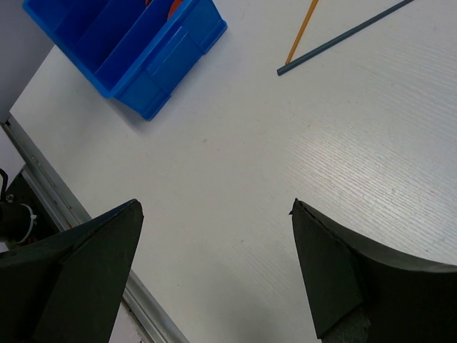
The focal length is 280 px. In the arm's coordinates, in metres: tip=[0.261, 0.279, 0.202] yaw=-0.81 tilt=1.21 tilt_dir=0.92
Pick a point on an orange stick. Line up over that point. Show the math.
Orange stick: at (308, 17)
Spot straight below the gripper: (286, 234)
Gap right in the image ≈ 0.045 m
Gap up in the image ≈ 0.279 m
Image right, in the arm's axes = (cos(yaw), sin(yaw)) = (cos(-0.81), sin(-0.81)) = (0.689, -0.724)
Image up, in the arm's axes = (-sin(yaw), cos(yaw)) = (0.724, 0.689)
Move = gap right * image right + gap up * image up = 0.045 * (0.689, -0.724) + 0.279 * (0.724, 0.689) = (0.233, 0.160) m
Target = tip + move = (0.261, 0.279) + (0.233, 0.160) = (0.494, 0.439) m
Length of the move = sqrt(0.233^2 + 0.160^2) = 0.283 m
Lined up to begin with (within 0.02 m)? 0.283 >= 0.02, so no
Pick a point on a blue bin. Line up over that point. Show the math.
Blue bin: at (123, 50)
Spot straight below the gripper: (286, 234)
Gap right in the image ≈ -0.222 m
Gap up in the image ≈ 0.272 m
Image right, in the arm's axes = (cos(yaw), sin(yaw)) = (cos(-0.81), sin(-0.81)) = (0.689, -0.724)
Image up, in the arm's axes = (-sin(yaw), cos(yaw)) = (0.724, 0.689)
Move = gap right * image right + gap up * image up = -0.222 * (0.689, -0.724) + 0.272 * (0.724, 0.689) = (0.044, 0.348) m
Target = tip + move = (0.261, 0.279) + (0.044, 0.348) = (0.305, 0.627) m
Length of the move = sqrt(0.044^2 + 0.348^2) = 0.351 m
Lined up to begin with (within 0.02 m)? 0.351 >= 0.02, so no
